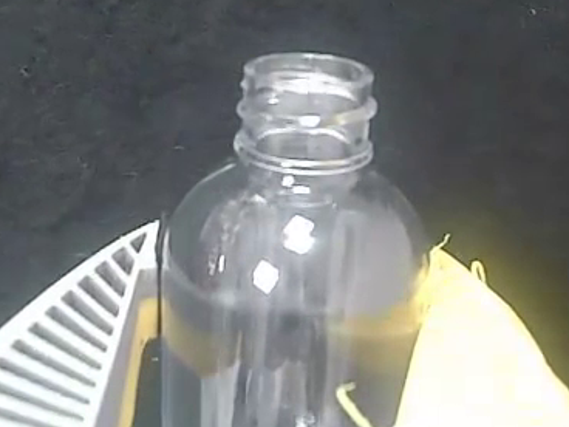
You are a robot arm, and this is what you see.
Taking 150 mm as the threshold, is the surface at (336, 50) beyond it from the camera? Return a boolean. True
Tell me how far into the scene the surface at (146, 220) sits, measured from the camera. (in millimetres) Looks like 200 mm.
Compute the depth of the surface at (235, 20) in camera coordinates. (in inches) 8.5 in from the camera.
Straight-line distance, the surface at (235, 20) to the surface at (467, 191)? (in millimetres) ~87 mm
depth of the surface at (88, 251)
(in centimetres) The depth is 19.7 cm.
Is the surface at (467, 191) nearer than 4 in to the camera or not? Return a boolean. False
